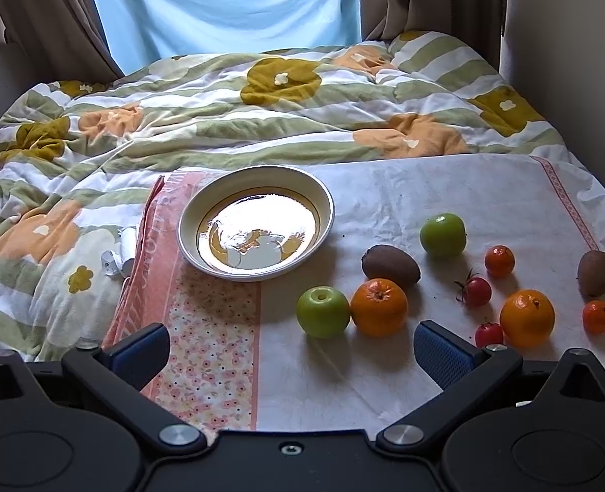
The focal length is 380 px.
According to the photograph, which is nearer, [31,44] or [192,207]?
[192,207]

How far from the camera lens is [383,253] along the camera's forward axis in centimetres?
41.1

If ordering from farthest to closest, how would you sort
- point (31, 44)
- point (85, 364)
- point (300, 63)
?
point (31, 44) > point (300, 63) > point (85, 364)

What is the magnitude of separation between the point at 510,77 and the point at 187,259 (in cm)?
155.0

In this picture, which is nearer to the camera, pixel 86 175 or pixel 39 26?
pixel 86 175

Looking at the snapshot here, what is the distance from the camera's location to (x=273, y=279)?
44.2 cm

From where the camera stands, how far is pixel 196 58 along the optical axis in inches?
49.91

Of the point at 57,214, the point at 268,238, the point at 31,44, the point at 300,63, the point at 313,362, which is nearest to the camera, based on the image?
the point at 313,362

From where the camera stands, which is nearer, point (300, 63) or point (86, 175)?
point (86, 175)

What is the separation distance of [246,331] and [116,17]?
1.674 m

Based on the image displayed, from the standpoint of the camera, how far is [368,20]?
1.316m

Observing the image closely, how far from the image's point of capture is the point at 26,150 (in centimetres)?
95.3

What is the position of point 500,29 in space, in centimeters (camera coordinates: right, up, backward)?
(83.7, 89.8, -124.7)

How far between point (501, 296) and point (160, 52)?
5.641 ft

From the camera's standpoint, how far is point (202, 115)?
1.073 meters

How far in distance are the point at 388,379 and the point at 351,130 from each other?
765 mm

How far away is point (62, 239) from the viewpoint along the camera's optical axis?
2.598ft

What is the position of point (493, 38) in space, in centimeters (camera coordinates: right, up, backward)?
(81.5, 87.1, -128.8)

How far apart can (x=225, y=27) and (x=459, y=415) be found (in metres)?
1.751

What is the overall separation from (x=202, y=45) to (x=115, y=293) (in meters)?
1.293

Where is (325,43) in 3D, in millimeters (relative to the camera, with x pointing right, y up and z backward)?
(111, 912, -1544)

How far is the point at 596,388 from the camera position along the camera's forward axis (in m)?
0.070

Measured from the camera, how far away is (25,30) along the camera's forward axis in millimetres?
1136
